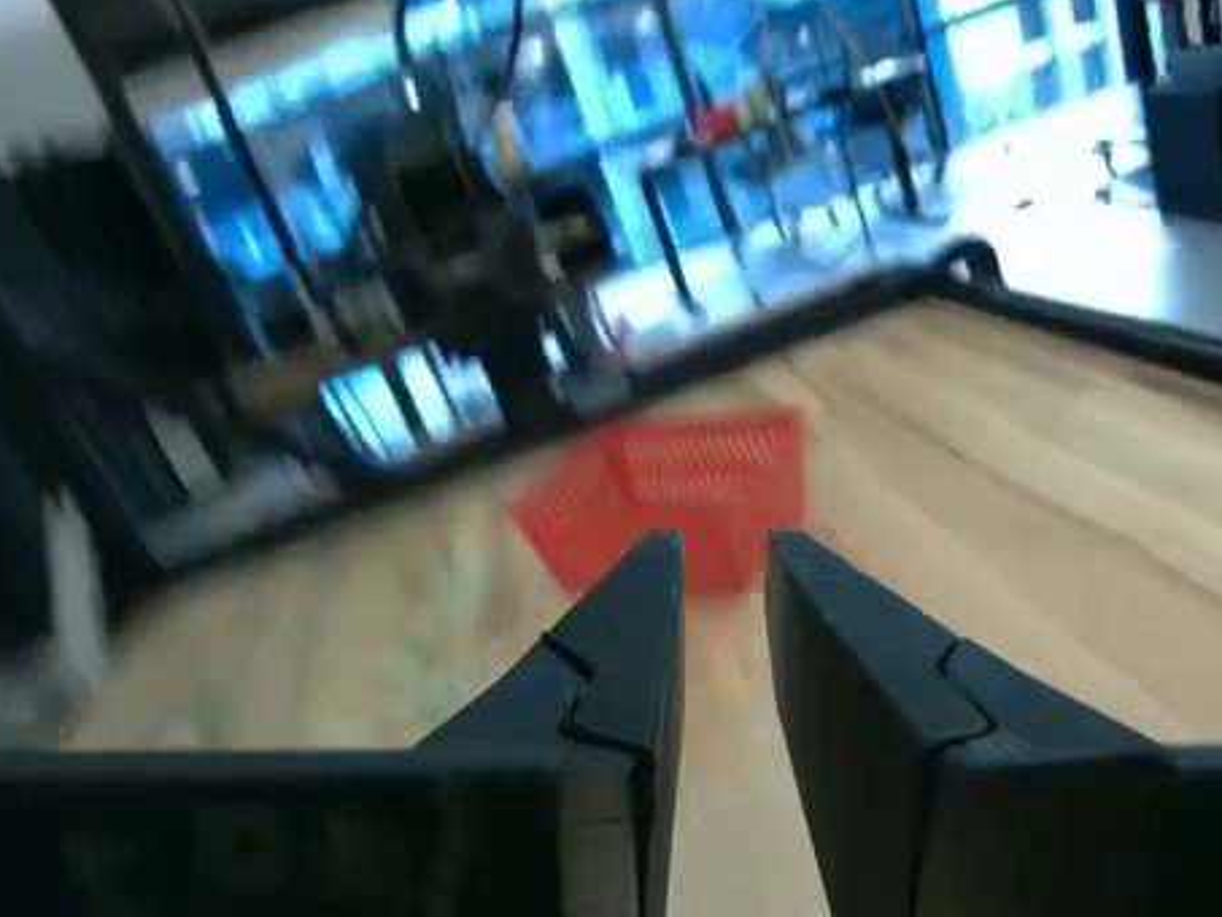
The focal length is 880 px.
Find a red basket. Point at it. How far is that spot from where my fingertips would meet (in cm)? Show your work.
Where the fingertips would meet: pixel (743, 577), depth ≈ 10.9 cm
Red basket: pixel (697, 476), depth ≈ 54.6 cm
Ahead = object depth − fingertip depth = 54.6 − 10.9 = 43.7 cm
Right of the fingertips ≈ 1.4 cm
Down from the fingertips ≈ 1.2 cm
Distance = √(ahead² + right² + down²) = √(43.7² + 1.4² + 1.2²) = 43.7 cm
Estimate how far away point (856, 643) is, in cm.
7.6
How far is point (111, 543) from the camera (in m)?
0.708
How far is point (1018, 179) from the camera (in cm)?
454.1
